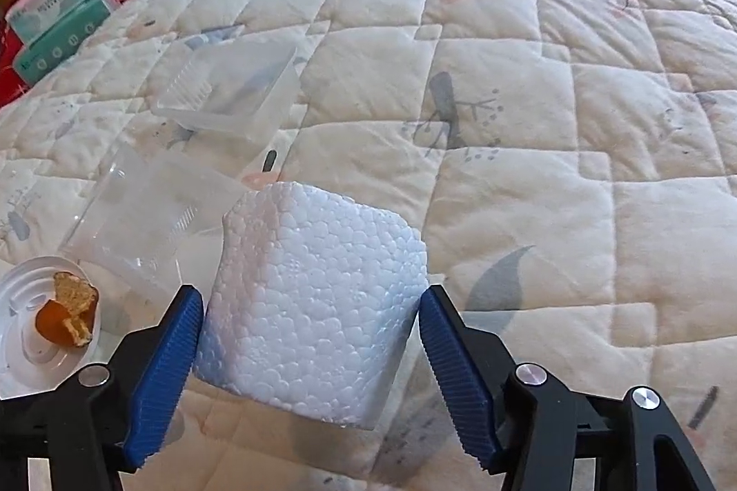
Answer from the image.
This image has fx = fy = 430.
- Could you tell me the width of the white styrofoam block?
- About 5.7cm
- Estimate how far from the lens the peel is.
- About 17.7cm
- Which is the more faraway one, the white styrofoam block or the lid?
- The lid
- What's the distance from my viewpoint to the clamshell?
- About 24.2cm
